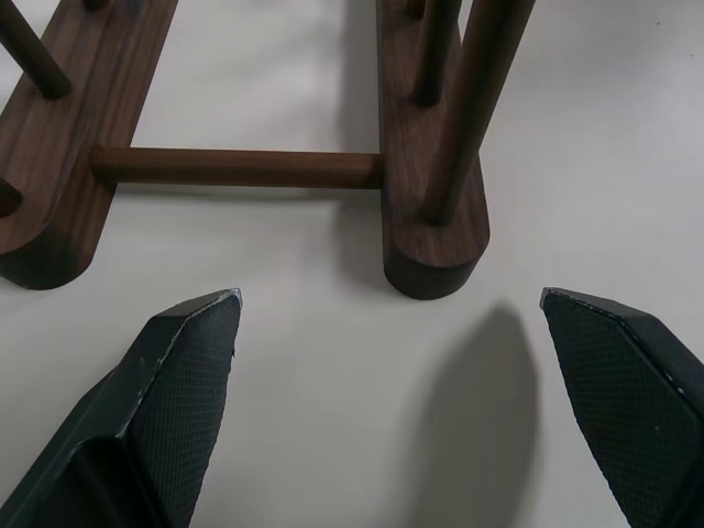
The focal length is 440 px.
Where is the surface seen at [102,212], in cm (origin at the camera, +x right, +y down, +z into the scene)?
(-7.6, -1.6, 13.0)

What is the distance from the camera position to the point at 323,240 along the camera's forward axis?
0.411ft

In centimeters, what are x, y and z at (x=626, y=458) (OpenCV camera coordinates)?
(4.5, 3.2, 7.1)

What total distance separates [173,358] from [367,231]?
0.071m

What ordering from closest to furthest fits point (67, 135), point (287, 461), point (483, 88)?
point (483, 88), point (287, 461), point (67, 135)

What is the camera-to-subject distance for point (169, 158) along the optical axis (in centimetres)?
12.5

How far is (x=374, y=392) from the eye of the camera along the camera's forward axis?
0.106 m

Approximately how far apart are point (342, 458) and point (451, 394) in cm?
3.0

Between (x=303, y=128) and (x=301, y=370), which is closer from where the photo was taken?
(x=301, y=370)

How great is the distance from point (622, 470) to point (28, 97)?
17.8 cm

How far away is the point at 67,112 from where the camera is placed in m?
0.128

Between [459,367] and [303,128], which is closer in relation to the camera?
[459,367]

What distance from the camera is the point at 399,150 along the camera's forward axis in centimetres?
11.9

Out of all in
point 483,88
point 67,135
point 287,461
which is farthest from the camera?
point 67,135

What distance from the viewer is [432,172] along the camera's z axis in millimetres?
96

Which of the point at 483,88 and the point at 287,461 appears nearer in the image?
the point at 483,88

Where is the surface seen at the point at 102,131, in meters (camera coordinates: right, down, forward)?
(-0.077, -0.041, 0.132)

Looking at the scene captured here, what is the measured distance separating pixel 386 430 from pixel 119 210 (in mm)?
103

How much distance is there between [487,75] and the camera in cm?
7.1

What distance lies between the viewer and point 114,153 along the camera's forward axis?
127mm

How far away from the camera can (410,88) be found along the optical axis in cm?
13.1

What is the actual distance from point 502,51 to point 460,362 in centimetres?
7.2

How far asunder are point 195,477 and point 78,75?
130 millimetres
